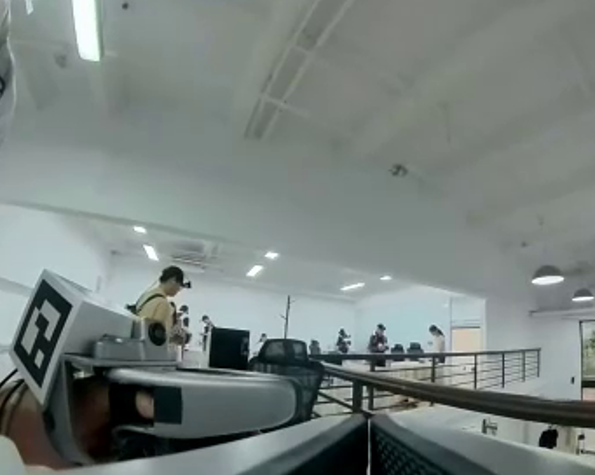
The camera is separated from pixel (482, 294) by 4.11 m.
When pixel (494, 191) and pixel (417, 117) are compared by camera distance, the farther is pixel (494, 191).
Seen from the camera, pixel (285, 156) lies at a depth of 3.32 m.
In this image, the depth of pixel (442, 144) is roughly 2.97 m.
